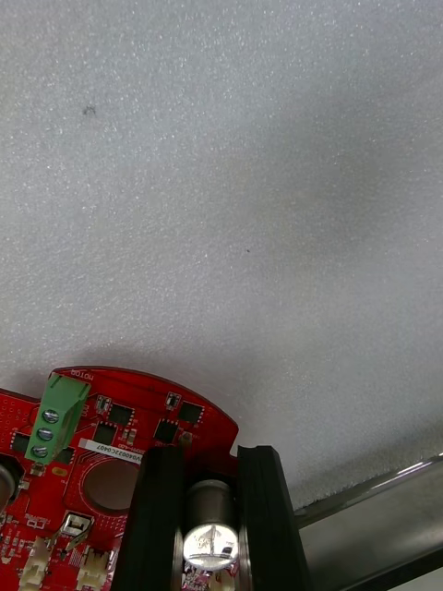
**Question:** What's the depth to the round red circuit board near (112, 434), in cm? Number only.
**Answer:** 10.0

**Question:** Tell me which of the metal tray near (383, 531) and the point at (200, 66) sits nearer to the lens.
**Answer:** point at (200, 66)

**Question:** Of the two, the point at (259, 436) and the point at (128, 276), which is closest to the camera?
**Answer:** point at (128, 276)

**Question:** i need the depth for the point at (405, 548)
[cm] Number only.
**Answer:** 12.1

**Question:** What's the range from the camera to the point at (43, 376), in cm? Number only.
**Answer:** 10.9

